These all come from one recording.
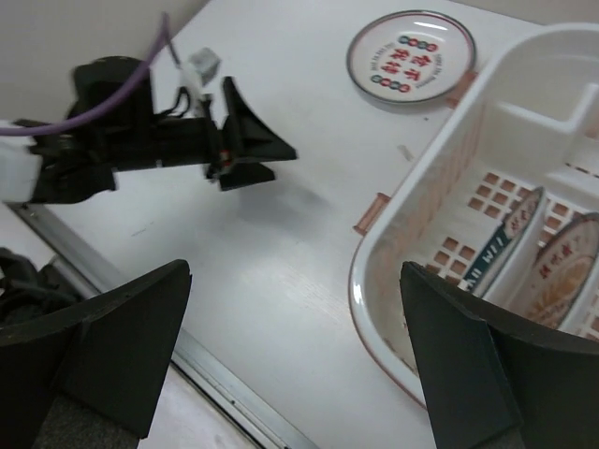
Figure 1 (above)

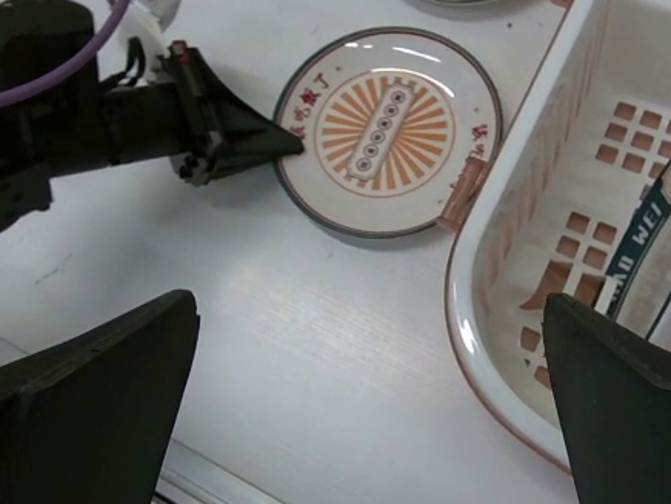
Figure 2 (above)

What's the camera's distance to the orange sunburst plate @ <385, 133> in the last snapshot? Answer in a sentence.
The range from the camera to the orange sunburst plate @ <385, 133> in the last snapshot is 52.7 centimeters.
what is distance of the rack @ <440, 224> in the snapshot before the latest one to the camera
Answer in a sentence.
The depth of the rack @ <440, 224> in the snapshot before the latest one is 46.4 centimeters.
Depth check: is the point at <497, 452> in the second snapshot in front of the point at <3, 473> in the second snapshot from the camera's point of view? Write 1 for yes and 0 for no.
0
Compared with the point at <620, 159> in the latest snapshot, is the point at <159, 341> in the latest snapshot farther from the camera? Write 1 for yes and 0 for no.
0
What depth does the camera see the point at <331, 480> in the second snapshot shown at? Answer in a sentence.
The point at <331, 480> in the second snapshot shown is at a depth of 45.3 centimeters.
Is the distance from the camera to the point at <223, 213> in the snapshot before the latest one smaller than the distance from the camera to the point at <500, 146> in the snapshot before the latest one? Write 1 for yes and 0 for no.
0
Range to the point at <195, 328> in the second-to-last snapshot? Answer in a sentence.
The camera is separated from the point at <195, 328> in the second-to-last snapshot by 49.3 centimeters.
